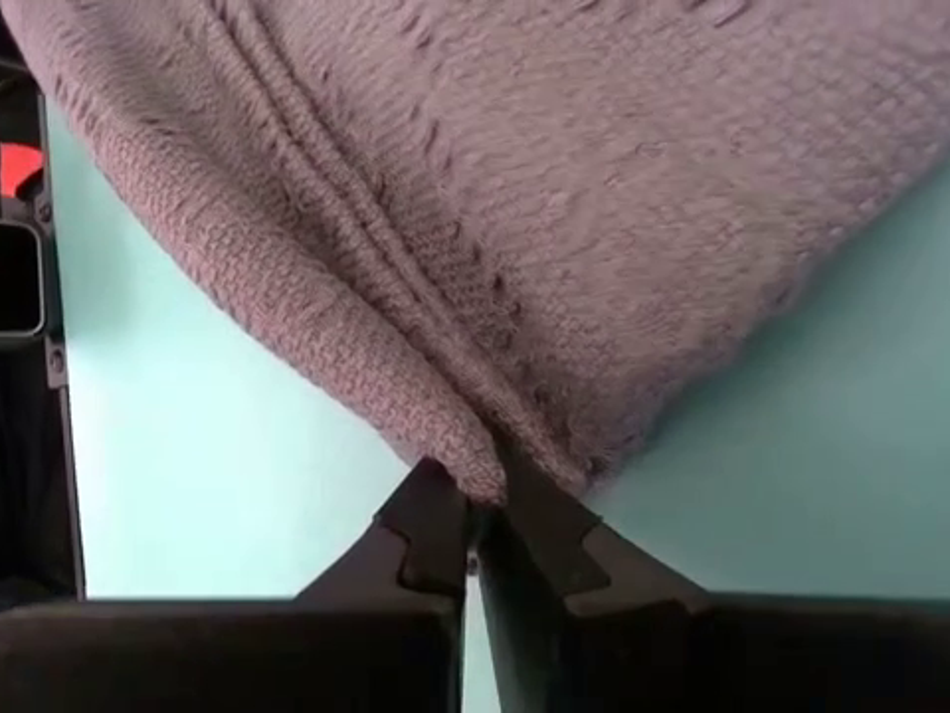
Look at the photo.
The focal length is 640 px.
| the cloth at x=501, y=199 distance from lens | 115 mm. |
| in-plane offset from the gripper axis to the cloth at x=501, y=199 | Right 8 mm, up 42 mm. |
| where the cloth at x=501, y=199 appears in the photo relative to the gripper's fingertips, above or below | Above. |
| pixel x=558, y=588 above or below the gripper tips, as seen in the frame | Below. |
